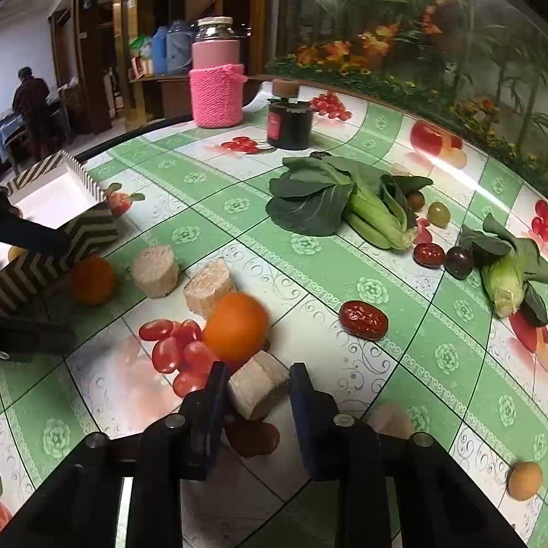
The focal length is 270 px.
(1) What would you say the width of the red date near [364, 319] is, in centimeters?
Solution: ~1.9 cm
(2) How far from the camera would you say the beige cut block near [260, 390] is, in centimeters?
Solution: ~10.4 cm
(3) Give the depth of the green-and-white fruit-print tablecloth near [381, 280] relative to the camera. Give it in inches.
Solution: ~6.7 in
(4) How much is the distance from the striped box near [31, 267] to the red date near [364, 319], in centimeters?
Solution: ~21.6 cm
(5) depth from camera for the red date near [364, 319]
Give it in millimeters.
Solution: ~135 mm
